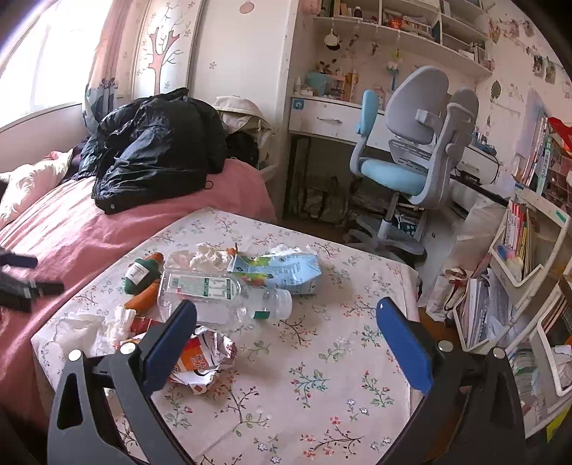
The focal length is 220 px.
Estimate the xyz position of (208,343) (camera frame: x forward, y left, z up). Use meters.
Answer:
(0.206, 0.082, -0.110)

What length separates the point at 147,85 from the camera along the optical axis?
104.8 cm

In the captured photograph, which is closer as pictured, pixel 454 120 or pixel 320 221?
pixel 454 120

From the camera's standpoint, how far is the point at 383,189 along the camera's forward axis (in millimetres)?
1389

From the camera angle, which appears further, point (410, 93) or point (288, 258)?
point (410, 93)

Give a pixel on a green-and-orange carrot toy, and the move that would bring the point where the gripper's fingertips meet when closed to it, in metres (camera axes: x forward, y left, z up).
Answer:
(141, 273), offset (0.141, 0.212, -0.013)

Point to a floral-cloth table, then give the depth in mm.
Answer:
[315, 386], 198 mm

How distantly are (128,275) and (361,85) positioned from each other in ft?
5.446

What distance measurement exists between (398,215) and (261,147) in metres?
0.934

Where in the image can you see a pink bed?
(89, 229)

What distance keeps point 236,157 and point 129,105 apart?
0.538 metres

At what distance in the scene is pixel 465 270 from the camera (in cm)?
68.1

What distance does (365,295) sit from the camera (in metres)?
0.326

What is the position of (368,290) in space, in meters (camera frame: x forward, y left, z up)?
(0.336, -0.135, -0.083)

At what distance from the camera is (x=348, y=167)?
1.508m

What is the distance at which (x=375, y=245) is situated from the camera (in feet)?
3.157

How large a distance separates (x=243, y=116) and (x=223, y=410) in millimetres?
1070

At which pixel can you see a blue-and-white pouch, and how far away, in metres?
(282, 268), 0.315 metres

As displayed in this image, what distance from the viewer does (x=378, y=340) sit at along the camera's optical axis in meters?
0.252

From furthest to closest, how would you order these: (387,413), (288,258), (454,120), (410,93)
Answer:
(410,93) > (454,120) > (288,258) > (387,413)

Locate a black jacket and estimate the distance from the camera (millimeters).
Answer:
(150, 150), 481 millimeters

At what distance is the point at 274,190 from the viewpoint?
1200 millimetres

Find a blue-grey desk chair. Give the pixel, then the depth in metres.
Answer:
(410,150), 0.641 metres
